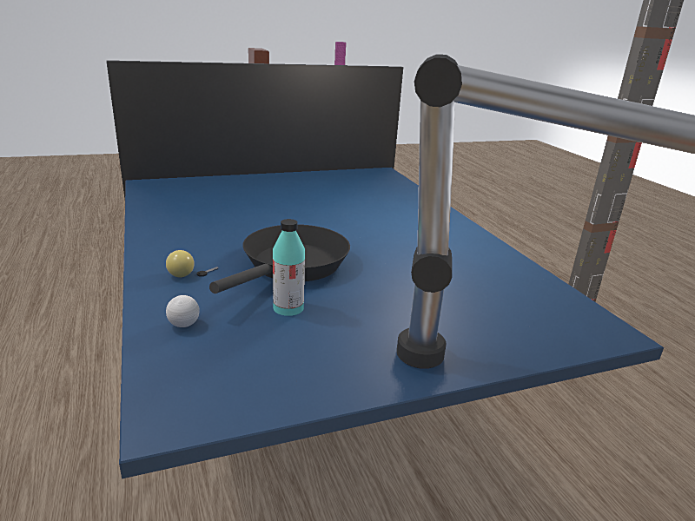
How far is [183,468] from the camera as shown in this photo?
1746 mm

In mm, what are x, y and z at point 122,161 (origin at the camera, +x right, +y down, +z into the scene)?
(-701, -309, 1650)

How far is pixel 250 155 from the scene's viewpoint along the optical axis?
1.783m

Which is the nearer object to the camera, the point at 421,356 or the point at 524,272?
the point at 421,356

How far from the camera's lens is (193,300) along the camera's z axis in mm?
935

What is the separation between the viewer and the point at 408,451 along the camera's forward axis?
186.4cm

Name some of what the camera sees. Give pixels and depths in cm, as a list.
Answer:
- ball (182, 311): 91.4 cm
- pan (316, 253): 124.7 cm
- bottle (288, 270): 95.9 cm

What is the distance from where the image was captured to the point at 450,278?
31.52 inches

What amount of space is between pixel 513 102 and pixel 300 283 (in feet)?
1.606

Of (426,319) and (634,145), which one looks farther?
(634,145)

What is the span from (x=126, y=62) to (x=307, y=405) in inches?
48.89

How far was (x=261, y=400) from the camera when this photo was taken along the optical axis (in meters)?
0.783

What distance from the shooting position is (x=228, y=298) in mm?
1047

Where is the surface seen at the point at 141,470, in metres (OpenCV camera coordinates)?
(-0.265, 0.269, 0.682)

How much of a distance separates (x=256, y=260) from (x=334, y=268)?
0.169 meters

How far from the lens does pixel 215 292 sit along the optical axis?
0.950 metres

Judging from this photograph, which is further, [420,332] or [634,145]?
[634,145]

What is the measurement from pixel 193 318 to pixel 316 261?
358 mm
